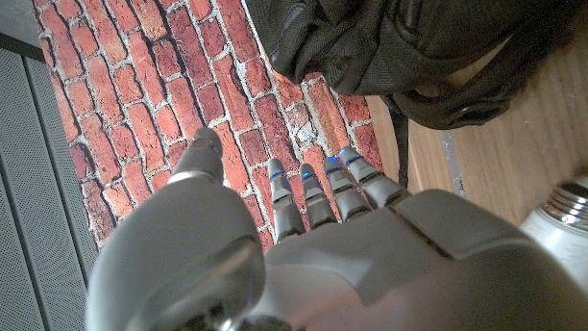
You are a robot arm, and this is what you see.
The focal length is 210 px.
depth excess of pixel (362, 136) over pixel (525, 163):
361mm
deeper object, pixel (448, 179) vs pixel (181, 11):
pixel (181, 11)
range to pixel (87, 131):
592mm
less depth (pixel (105, 136) vs pixel (495, 102)):
pixel (495, 102)
Distance (pixel (448, 179), pixel (362, 136)):
272mm
est. distance pixel (525, 163) to pixel (181, 11):
708mm
